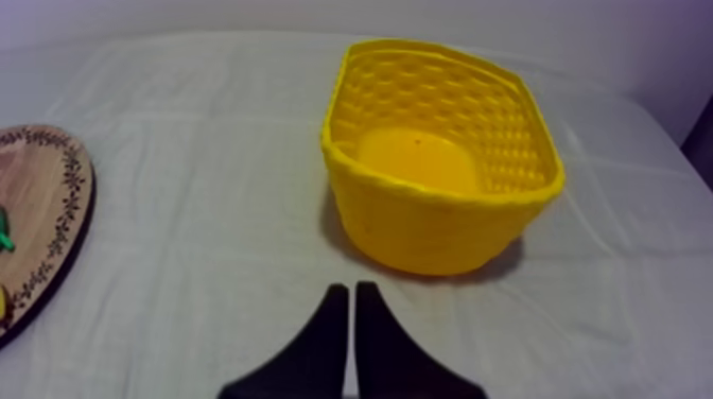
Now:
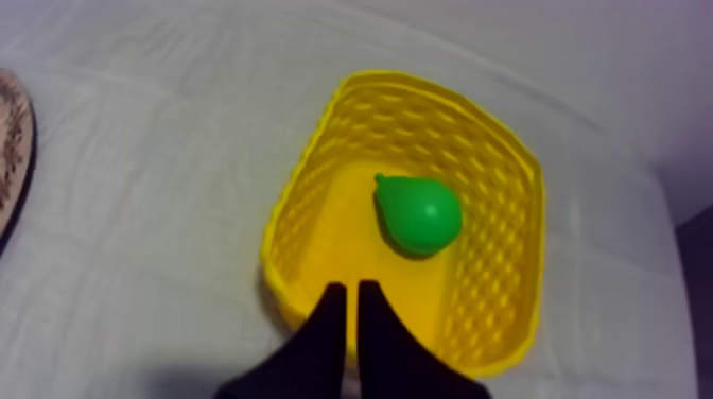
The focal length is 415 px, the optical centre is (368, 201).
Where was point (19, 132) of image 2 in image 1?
[76, 163]
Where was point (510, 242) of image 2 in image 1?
[519, 139]
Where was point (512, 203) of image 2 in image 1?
[510, 115]
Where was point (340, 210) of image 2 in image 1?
[373, 165]
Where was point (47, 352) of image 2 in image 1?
[132, 325]
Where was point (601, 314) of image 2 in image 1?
[627, 208]
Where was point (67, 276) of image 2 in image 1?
[144, 259]
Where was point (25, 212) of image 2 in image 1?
[94, 222]
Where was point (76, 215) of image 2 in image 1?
[144, 213]
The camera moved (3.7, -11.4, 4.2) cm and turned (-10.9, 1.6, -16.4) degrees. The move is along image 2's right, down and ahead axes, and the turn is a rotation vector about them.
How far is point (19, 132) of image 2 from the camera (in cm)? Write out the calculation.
Match in image 1: (76, 163)
Lens distortion: too large to triangulate
Estimated depth ~ 25.6 cm
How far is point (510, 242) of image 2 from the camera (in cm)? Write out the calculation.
Match in image 1: (519, 139)
Lens distortion: too large to triangulate
Estimated depth ~ 30.5 cm
